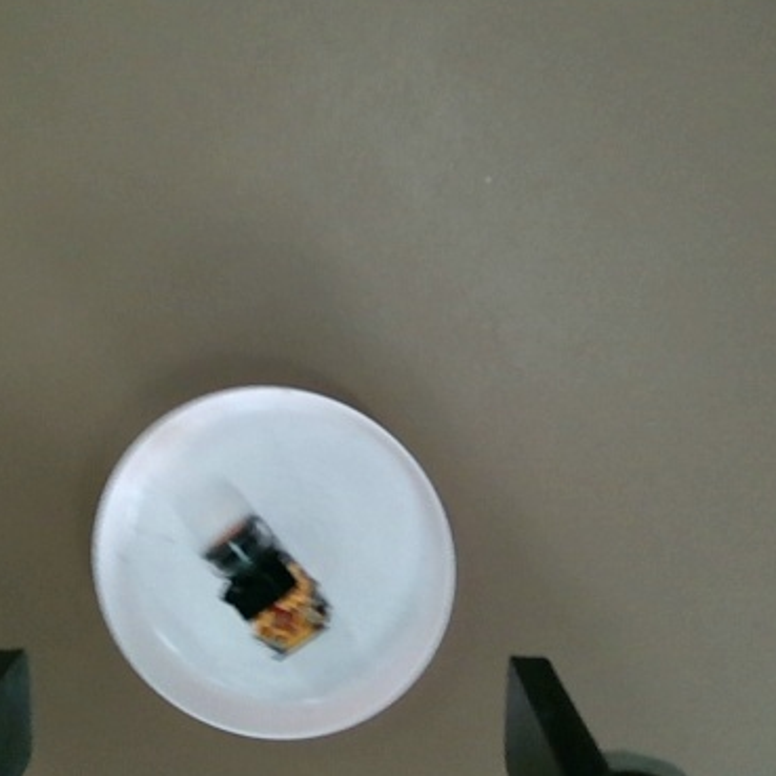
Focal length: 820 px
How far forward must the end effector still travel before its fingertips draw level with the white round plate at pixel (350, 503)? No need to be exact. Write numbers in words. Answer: ten inches
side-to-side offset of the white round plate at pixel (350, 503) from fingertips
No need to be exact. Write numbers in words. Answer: right: one inch
